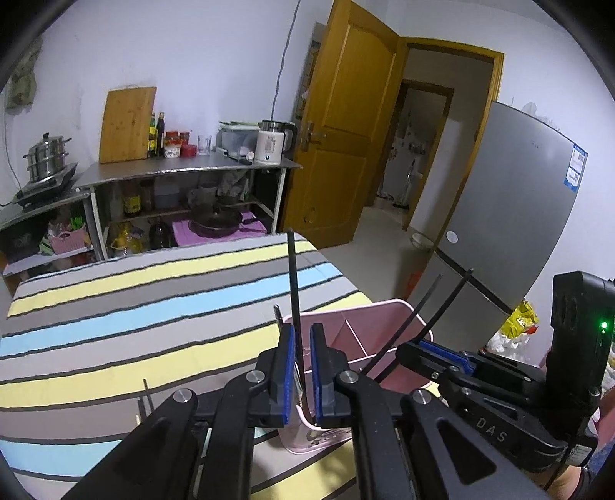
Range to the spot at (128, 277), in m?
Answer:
From where the picture was taken, the spot at (128, 277) is about 0.355 m away.
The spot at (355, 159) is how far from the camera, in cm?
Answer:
In camera coordinates, the spot at (355, 159) has a depth of 158.9 cm.
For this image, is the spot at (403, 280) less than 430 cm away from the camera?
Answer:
Yes
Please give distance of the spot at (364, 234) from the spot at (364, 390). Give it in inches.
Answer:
Going straight from the spot at (364, 234) to the spot at (364, 390) covers 97.7 in.
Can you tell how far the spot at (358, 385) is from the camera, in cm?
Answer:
From the viewpoint of this photo, the spot at (358, 385) is 7.2 cm away.
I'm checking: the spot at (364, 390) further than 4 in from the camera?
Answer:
No
